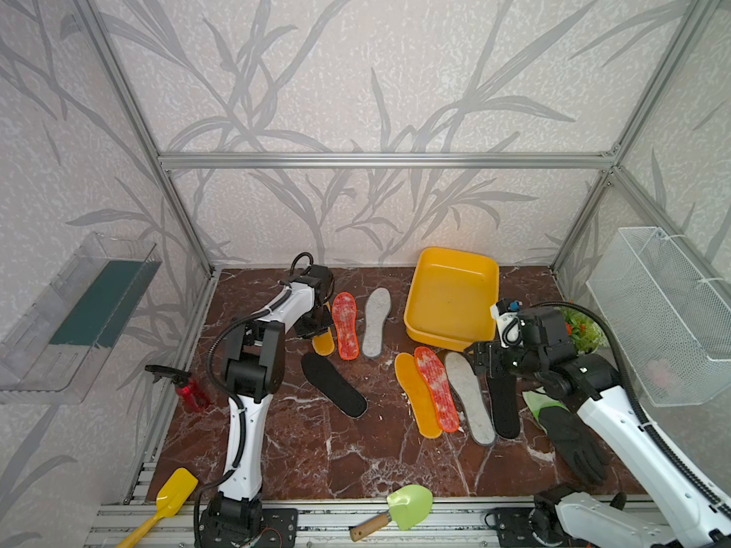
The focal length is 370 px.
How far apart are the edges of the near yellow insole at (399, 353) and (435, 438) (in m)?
0.239
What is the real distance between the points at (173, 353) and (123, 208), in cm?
42.3
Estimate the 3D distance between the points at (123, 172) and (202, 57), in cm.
31.9
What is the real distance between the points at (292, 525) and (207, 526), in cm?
17.1
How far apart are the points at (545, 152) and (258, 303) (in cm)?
91.7
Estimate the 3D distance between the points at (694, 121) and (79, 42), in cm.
125.1
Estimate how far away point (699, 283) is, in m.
0.704
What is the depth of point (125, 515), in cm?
78.3
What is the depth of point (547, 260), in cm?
124.5
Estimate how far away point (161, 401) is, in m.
0.982
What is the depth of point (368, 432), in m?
0.884
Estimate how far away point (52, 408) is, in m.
0.666
